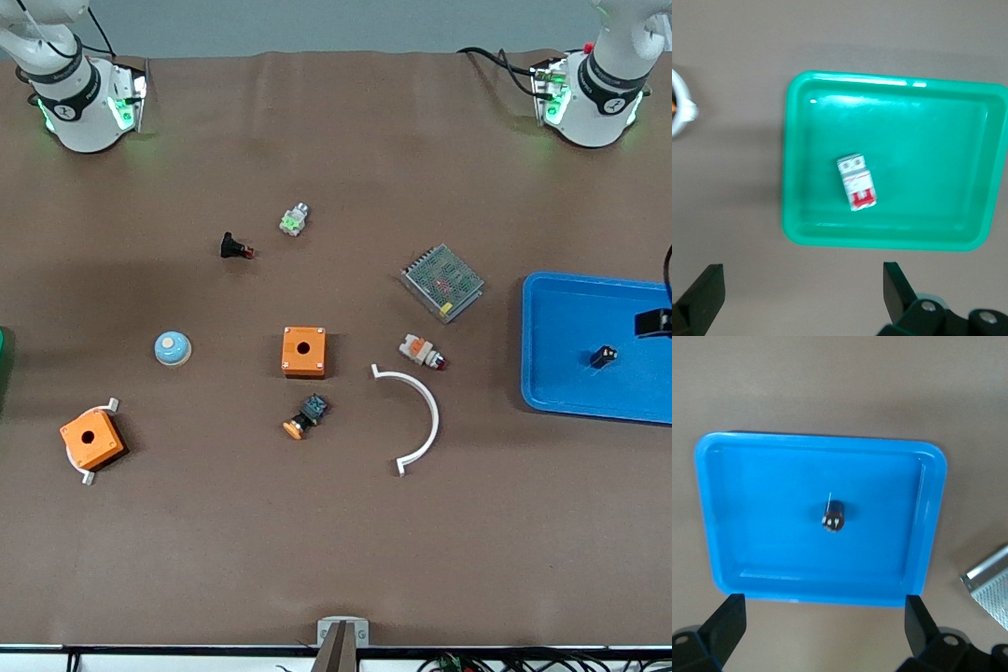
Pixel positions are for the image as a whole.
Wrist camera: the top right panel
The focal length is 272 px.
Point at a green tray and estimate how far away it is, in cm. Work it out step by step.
Pixel: (995, 175)
Opposite edges: (783, 156), (1003, 170)
Size in the image = sqrt((1003 - 783)^2 + (170 - 156)^2) = 220 px
Actual size: about 33.2 cm
Depth = focal length * actual size / size in the image = 272 * 33.2 / 220 = 41.0 cm
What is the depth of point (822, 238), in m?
0.429
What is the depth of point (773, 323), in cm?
49.2
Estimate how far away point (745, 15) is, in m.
0.378
